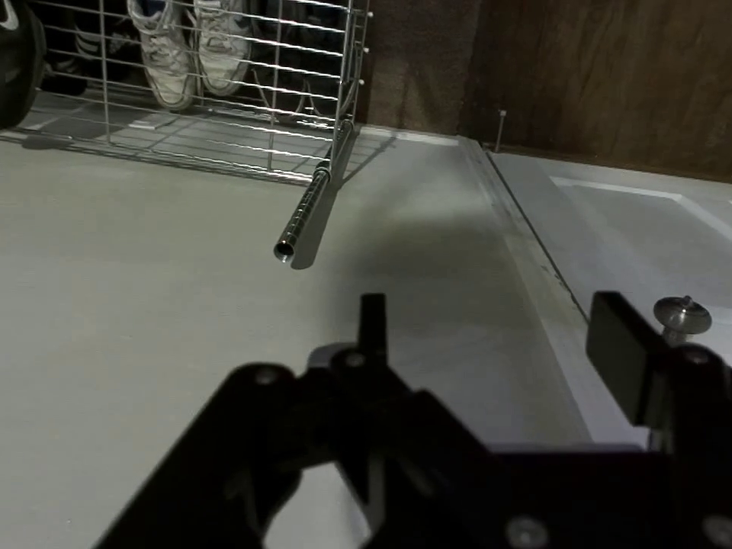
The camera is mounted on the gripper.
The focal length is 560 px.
**Tell me the distance between point [543, 376] and point [435, 66]. Give it in cm.**
110cm.

**Tell me the distance between point [492, 69] and point [57, 143]. Give it in cm.**
99cm.

**Tell me the distance between point [444, 30] and point [592, 162]. Give it in cm.**
53cm.

**Which is the closer of the two, point [319, 339] or point [492, 69]?**
Point [319, 339].

**How far away from the viewer does point [435, 66] sit, in cm?**
141cm.

**which is nearer, point [57, 143] or point [543, 376]**
Point [543, 376].

**the depth at point [592, 162], in cm?**
149cm.

